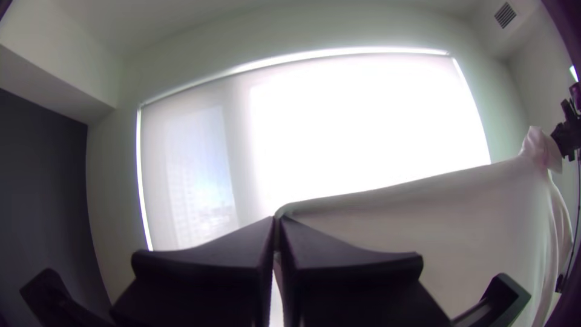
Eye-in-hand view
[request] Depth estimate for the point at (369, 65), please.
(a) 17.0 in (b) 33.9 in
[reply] (b)
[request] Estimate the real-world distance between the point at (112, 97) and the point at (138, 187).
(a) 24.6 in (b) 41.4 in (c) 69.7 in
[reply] (a)
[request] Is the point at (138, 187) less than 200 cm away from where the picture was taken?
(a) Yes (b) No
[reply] (a)
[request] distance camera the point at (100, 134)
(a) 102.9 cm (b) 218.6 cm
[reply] (a)
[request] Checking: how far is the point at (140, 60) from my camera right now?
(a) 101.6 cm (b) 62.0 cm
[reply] (a)
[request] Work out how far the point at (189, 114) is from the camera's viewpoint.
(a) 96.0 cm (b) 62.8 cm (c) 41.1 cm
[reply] (a)
